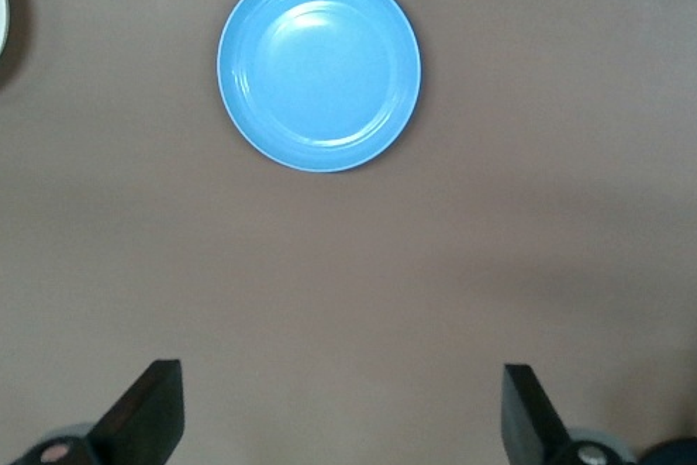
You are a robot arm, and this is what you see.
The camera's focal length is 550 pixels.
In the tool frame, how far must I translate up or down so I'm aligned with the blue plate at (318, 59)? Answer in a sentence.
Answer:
The TCP, moving up or down in the tool frame to center on the blue plate at (318, 59), needs to go 13 cm up.
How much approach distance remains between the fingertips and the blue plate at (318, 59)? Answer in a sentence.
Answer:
The fingertips would come level with the blue plate at (318, 59) after a forward move of 40 cm.
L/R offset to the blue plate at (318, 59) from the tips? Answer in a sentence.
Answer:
I need to move sideways to line up with the blue plate at (318, 59), and the move is 5 cm to the left.
